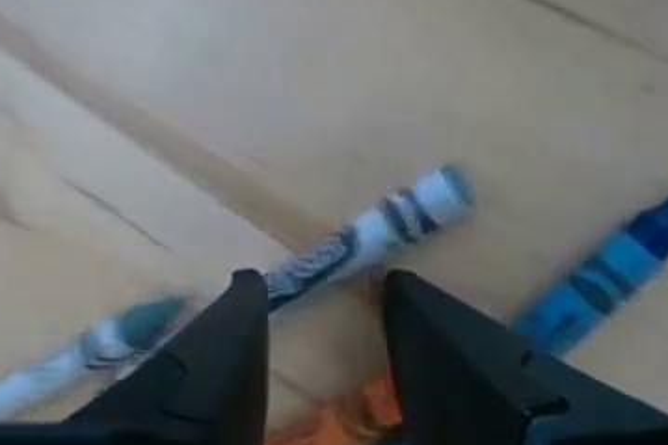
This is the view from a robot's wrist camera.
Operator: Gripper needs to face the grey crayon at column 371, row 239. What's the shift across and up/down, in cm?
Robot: Move the gripper 0.6 cm right and 1.1 cm up.
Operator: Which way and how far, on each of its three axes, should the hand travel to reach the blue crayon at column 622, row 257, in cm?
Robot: 4.3 cm right, 1.3 cm up and 1.1 cm back in the hand's frame.
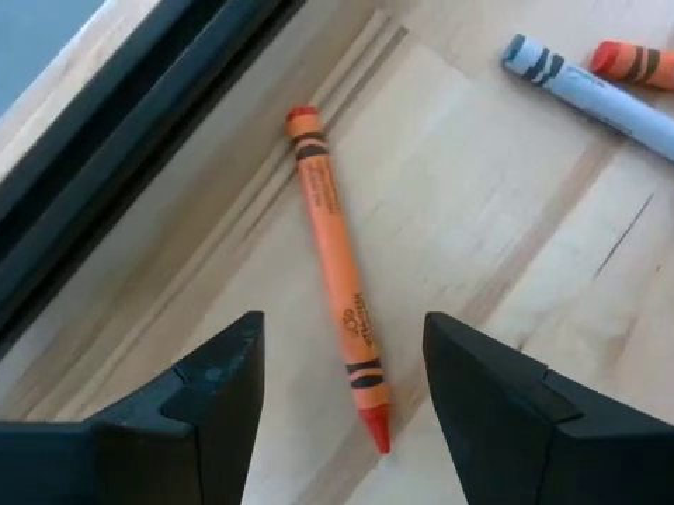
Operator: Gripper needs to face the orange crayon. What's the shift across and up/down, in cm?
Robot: Move the gripper 0.3 cm left and 1.0 cm up.
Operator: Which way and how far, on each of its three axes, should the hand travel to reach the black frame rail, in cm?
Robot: 6.9 cm left, 3.1 cm up and 0.0 cm forward in the hand's frame.
